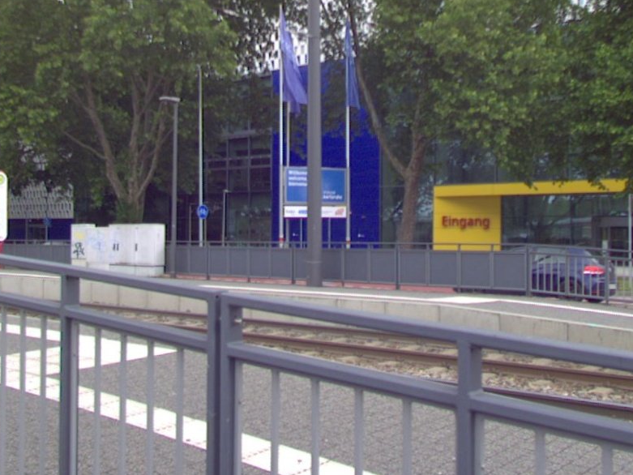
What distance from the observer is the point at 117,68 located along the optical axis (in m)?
31.9

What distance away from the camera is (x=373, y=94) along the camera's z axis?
40.0 meters

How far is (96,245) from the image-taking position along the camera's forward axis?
22.7 meters

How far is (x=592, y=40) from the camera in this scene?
106 ft

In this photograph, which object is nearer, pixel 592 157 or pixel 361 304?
pixel 361 304

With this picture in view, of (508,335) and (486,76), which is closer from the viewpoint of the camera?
(508,335)

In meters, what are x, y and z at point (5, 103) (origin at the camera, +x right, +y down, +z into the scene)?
(-14.43, -6.03, 36.62)

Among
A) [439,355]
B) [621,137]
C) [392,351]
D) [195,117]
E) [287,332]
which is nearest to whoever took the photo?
[439,355]

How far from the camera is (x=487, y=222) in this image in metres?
56.7

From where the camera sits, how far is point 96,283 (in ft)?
61.7

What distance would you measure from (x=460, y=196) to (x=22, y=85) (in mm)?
30922

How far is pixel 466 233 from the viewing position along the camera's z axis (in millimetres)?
57386

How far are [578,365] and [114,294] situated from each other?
1065cm

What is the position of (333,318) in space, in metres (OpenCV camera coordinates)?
(0.28, 1.35, 13.80)

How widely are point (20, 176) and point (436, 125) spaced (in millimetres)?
32446

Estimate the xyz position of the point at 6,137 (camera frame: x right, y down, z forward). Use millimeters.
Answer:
(-14302, -4456, 36397)

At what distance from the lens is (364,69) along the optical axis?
132ft

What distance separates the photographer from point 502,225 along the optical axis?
56.4 metres

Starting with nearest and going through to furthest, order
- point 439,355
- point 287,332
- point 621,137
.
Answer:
point 439,355 → point 287,332 → point 621,137

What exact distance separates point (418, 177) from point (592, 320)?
26.9m

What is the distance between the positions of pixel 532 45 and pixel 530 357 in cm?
2637

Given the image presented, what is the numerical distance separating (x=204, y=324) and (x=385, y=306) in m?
3.39

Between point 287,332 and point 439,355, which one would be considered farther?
point 287,332
